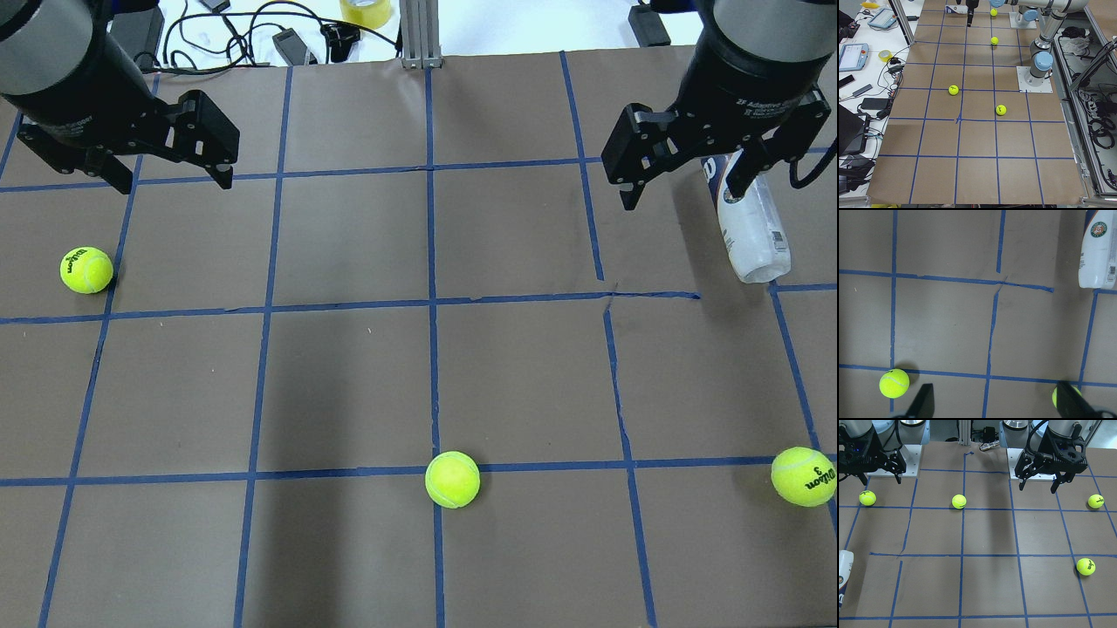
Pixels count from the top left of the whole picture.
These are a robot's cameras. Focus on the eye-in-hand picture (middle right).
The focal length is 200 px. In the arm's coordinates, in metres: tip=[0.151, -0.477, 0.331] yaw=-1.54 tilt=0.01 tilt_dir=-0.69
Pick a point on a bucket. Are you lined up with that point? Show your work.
Bucket: at (1099, 253)
Spot straight below the gripper: (983, 325)
Offset right in the image ≈ 0.233 m
Offset up in the image ≈ 0.151 m
Image right, in the arm's axes = (cos(yaw), sin(yaw)) = (cos(-1.54), sin(-1.54)) = (0.031, -1.000)
Image up, in the arm's axes = (-sin(yaw), cos(yaw)) = (1.000, 0.031)
Move = offset right × image right + offset up × image up = 0.233 × (0.031, -1.000) + 0.151 × (1.000, 0.031) = (0.158, -0.228) m
Goal = tip + move = (0.151, -0.477) + (0.158, -0.228) = (0.309, -0.705) m
Length of the move = √(0.158² + (-0.228)²) = 0.277 m
Lined up (within 0.02 m)? 0.277 ≥ 0.02, so no
